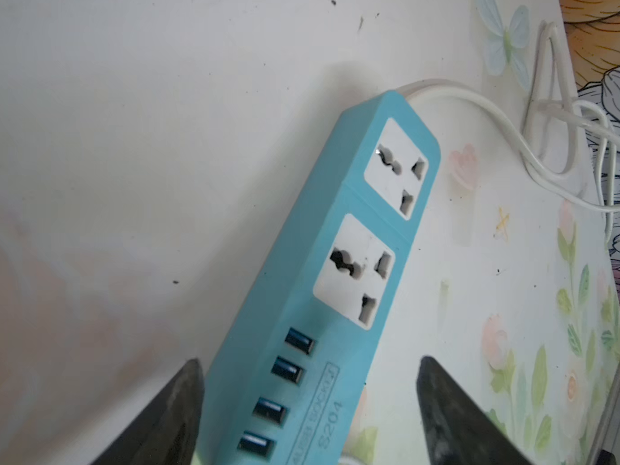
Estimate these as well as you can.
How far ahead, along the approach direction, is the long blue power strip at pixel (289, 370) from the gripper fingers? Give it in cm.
~0.8 cm
